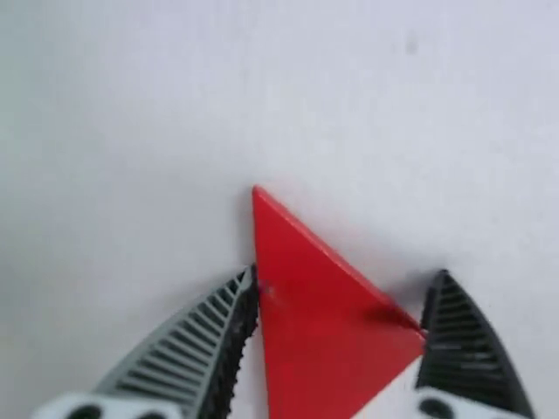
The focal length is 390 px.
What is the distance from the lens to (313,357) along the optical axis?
130 mm

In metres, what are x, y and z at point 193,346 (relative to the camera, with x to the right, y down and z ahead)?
(-0.020, 0.032, 0.092)

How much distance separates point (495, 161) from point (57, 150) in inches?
4.93

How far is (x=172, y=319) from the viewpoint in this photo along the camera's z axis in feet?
0.322

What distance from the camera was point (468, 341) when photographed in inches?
3.53

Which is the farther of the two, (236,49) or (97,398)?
(236,49)

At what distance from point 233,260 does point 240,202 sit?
0.74 inches

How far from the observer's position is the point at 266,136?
112mm

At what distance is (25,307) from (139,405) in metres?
0.080

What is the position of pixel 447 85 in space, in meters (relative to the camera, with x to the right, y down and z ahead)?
(0.045, -0.033, 0.106)

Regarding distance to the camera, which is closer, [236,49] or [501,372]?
[501,372]

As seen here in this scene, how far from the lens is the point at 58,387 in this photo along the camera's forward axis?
13.8 centimetres

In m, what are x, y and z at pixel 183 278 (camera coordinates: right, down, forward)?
(-0.030, 0.022, 0.125)

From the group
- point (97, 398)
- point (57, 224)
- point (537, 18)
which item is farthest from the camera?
point (57, 224)

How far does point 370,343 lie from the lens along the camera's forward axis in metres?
0.124

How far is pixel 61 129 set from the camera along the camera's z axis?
0.114 metres

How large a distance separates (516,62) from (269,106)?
0.066m

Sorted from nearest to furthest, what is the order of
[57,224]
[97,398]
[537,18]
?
1. [97,398]
2. [537,18]
3. [57,224]

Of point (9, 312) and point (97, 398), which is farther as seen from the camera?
point (9, 312)

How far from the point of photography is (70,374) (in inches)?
5.36

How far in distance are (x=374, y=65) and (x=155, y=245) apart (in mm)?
82

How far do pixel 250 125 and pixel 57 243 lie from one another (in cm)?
7.1

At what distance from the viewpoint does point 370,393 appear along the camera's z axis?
0.428 ft
